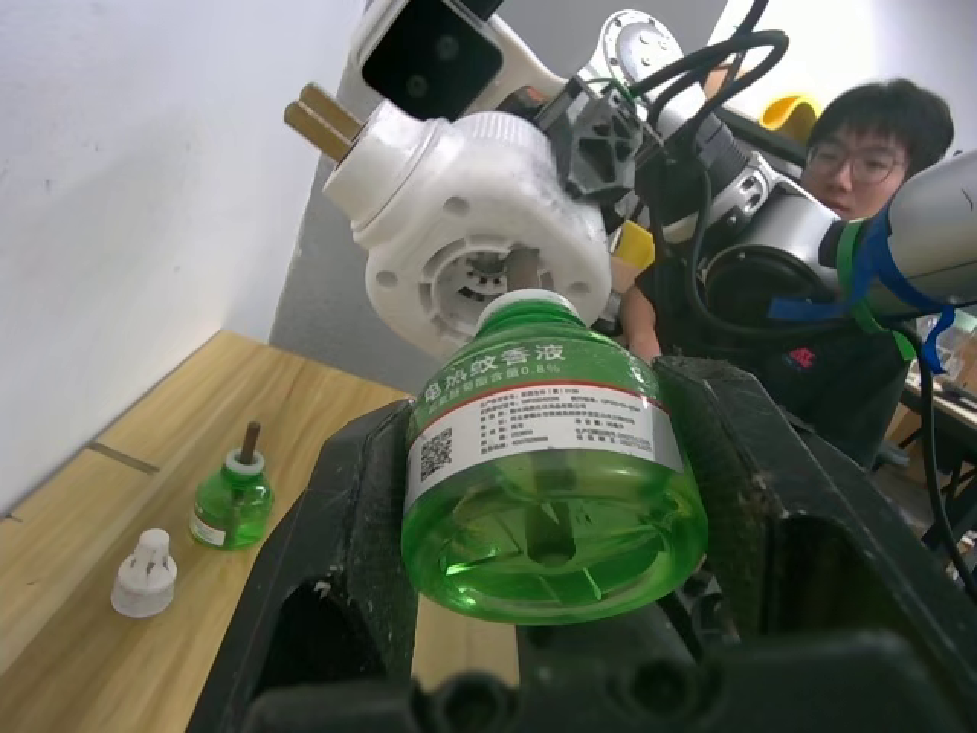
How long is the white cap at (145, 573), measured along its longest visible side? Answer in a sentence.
The length of the white cap at (145, 573) is about 0.041 metres.
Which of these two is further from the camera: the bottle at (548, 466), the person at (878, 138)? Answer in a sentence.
Between the bottle at (548, 466) and the person at (878, 138), the one lying at greater depth is the person.
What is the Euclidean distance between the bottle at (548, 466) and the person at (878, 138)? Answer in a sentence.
The distance separating the bottle at (548, 466) and the person at (878, 138) is roughly 1.048 metres.
